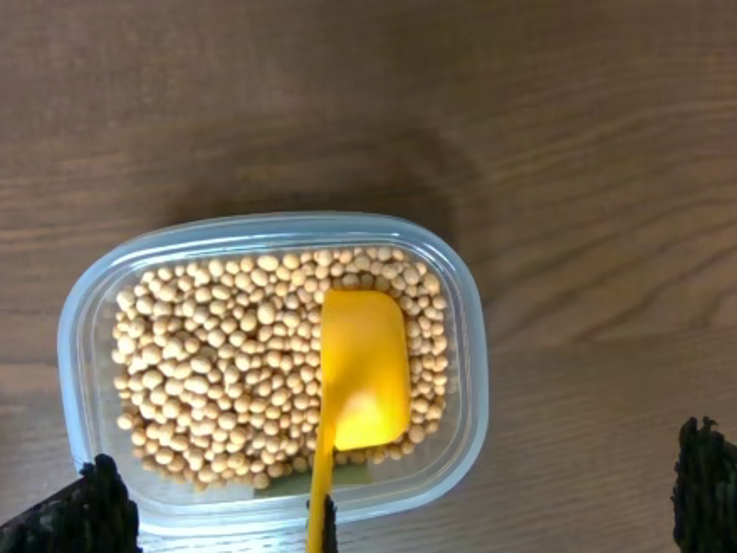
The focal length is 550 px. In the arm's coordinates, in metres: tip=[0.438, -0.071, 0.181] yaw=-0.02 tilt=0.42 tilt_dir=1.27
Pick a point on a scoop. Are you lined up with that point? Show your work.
Scoop: at (365, 347)
Spot straight below the gripper: (348, 385)
Gap right in the image ≈ 0.006 m
Gap up in the image ≈ 0.014 m
Image right, in the arm's axes = (cos(yaw), sin(yaw)) = (cos(-0.02), sin(-0.02)) = (1.000, -0.020)
Image up, in the arm's axes = (-sin(yaw), cos(yaw)) = (0.020, 1.000)
Move = gap right × image right + gap up × image up = 0.006 × (1.000, -0.020) + 0.014 × (0.020, 1.000) = (0.006, 0.014) m
Goal = tip + move = (0.438, -0.071) + (0.006, 0.014) = (0.444, -0.057) m
Distance to move = √(0.006² + 0.014²) = 0.015 m
Lined up (within 0.02 m)? 0.015 < 0.02, so yes
